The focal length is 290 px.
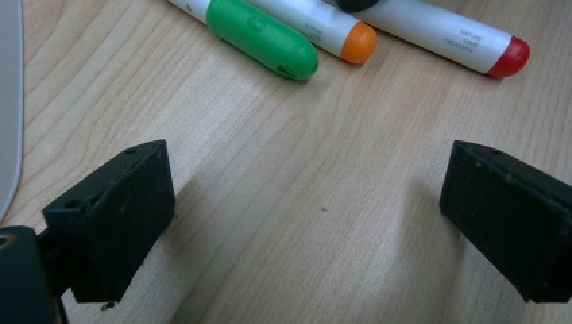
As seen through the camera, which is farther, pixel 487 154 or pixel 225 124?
pixel 225 124

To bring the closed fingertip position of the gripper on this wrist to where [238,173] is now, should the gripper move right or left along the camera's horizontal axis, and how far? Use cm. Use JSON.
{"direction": "left", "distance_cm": 2.6}

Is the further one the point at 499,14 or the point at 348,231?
the point at 499,14

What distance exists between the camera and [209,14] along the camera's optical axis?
0.114m

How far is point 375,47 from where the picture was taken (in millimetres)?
123

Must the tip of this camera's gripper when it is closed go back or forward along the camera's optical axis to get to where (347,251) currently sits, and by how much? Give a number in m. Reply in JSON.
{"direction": "back", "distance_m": 0.020}

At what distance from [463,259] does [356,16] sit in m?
0.100

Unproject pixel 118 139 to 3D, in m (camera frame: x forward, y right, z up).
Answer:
(0.106, -0.061, 0.008)

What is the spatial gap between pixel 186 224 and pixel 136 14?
100 mm

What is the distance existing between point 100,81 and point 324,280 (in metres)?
0.113

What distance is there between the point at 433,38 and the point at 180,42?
0.103 metres

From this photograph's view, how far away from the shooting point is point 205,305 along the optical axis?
0.279 feet

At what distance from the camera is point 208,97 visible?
0.113m

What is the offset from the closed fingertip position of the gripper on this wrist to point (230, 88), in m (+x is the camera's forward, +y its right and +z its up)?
(0.003, -0.032, 0.031)

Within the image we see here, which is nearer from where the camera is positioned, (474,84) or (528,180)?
(528,180)

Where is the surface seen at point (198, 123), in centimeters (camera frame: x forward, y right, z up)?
(10.9, -3.2, 1.4)

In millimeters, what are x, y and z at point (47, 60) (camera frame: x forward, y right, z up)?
(120, -99, 42)

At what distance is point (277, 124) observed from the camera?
0.109 metres

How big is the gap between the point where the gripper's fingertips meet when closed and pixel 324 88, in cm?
3.1

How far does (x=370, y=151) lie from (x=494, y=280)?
0.177 feet

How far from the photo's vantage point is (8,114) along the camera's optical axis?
0.106m

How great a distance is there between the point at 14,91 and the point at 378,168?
0.139m

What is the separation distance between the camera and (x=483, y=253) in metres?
0.073

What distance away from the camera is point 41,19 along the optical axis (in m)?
0.129

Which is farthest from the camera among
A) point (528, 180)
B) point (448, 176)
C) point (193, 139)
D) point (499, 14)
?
point (499, 14)

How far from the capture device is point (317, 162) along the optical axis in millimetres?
103

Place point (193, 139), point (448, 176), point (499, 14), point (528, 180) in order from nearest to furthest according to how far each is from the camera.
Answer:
1. point (528, 180)
2. point (448, 176)
3. point (193, 139)
4. point (499, 14)
